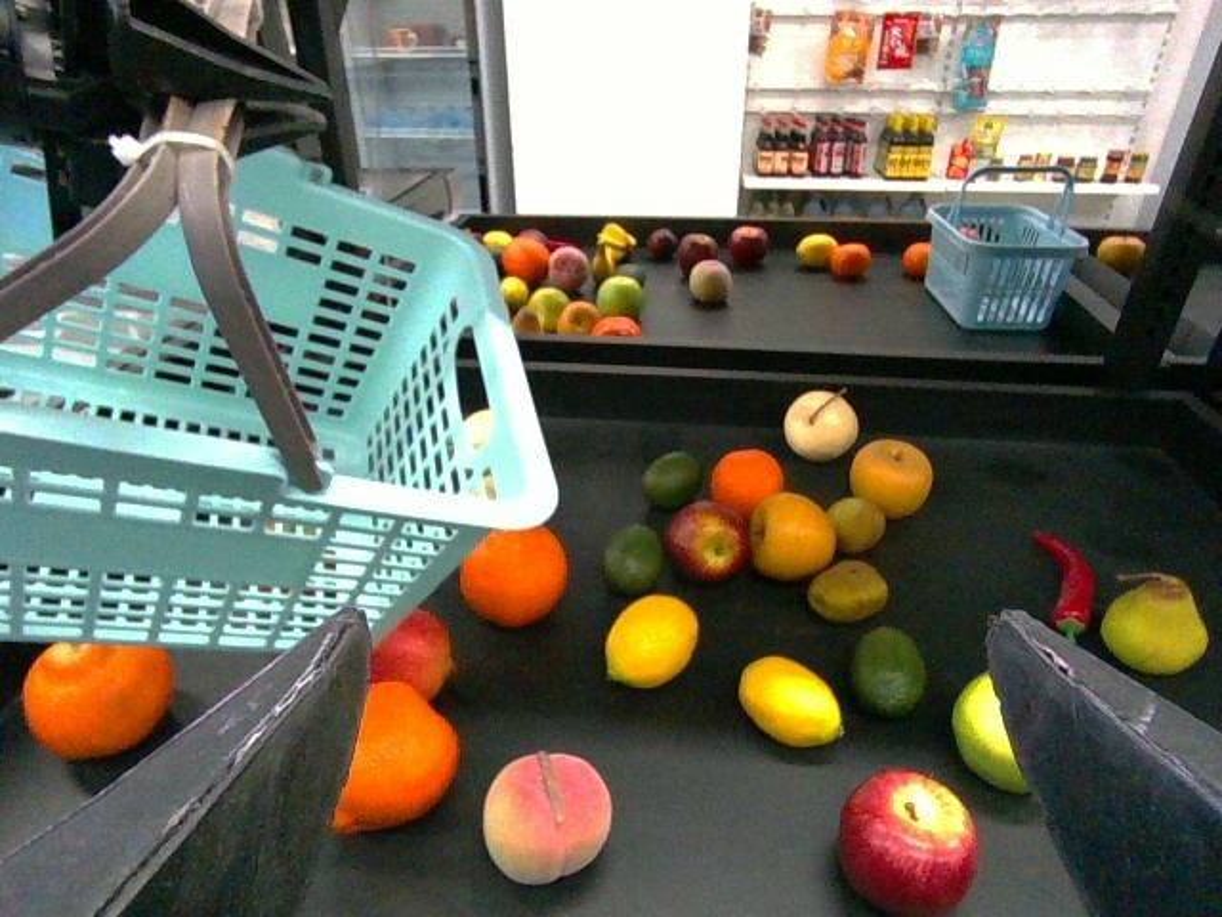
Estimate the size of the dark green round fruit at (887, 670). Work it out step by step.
Physical span ≈ 7.0 cm
Edges: (887, 627), (887, 715)
Span in pixels = 715 − 627 = 88 px
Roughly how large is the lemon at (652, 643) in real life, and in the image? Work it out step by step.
Physical span ≈ 7.6 cm
Edges: (652, 595), (652, 686)
Span in pixels = 686 − 595 = 91 px
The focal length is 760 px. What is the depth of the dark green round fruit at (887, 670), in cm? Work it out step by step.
Distance = focal length × physical span / span in pixels = 760 × 7.0 / 88 = 60.5 cm
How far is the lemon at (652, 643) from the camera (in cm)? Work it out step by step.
Distance = focal length × physical span / span in pixels = 760 × 7.6 / 91 = 63.5 cm
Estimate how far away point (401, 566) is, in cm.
39.9
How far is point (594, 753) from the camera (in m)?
0.574
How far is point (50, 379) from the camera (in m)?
0.508
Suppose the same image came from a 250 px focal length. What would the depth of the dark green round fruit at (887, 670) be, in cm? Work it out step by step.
Distance = focal length × physical span / span in pixels = 250 × 7.0 / 88 = 19.9 cm
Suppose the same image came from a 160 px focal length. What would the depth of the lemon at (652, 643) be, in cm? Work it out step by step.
Distance = focal length × physical span / span in pixels = 160 × 7.6 / 91 = 13.4 cm
